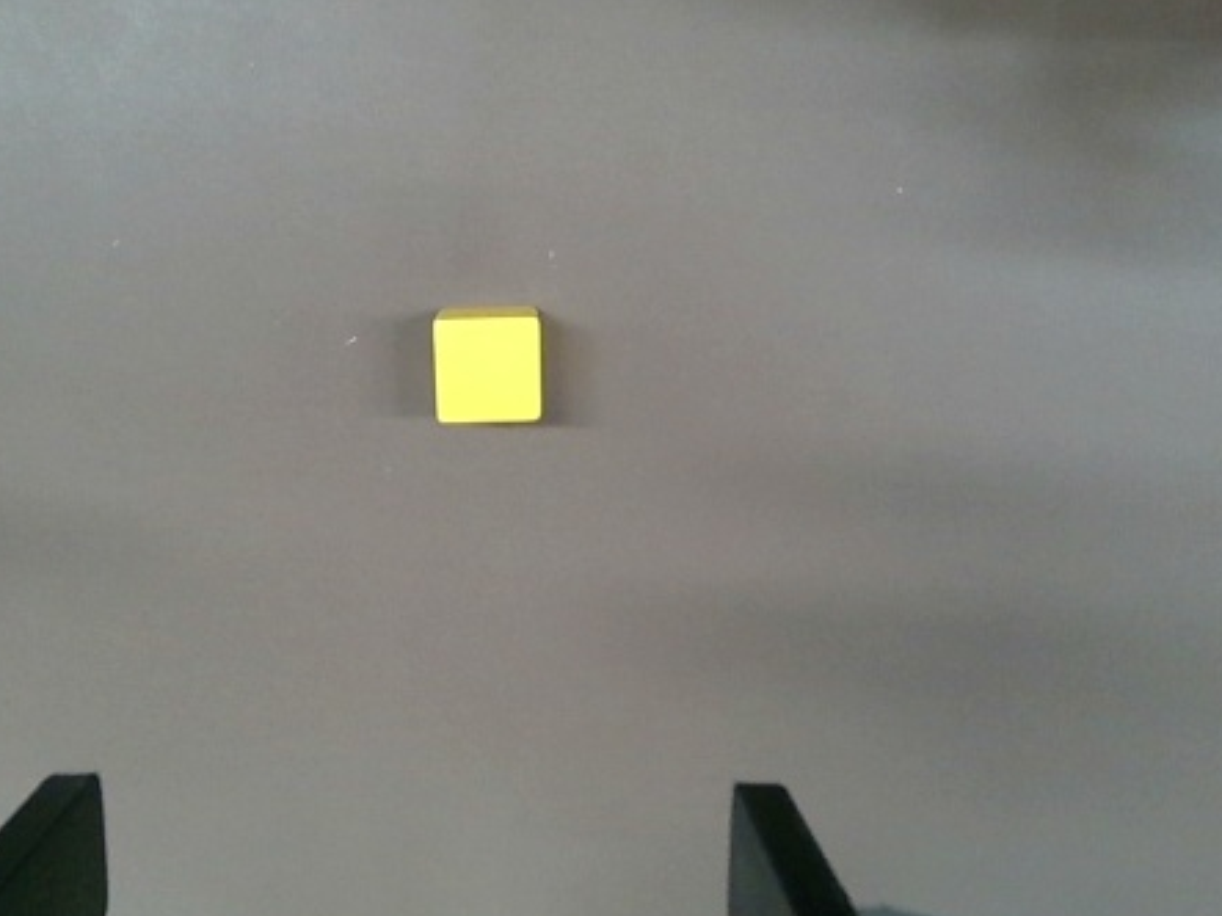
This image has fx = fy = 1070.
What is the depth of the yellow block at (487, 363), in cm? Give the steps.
True size ~ 5.3 cm
Endpoints: (485, 310), (491, 423)
Size in pixels = sqrt((491 - 485)**2 + (423 - 310)**2) = 113 px
Distance from the camera = focal length * true size / size in pixels = 1070 * 5.3 / 113 = 50.2 cm
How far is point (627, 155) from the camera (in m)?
0.529
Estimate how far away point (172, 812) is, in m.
0.618
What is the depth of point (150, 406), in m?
0.567
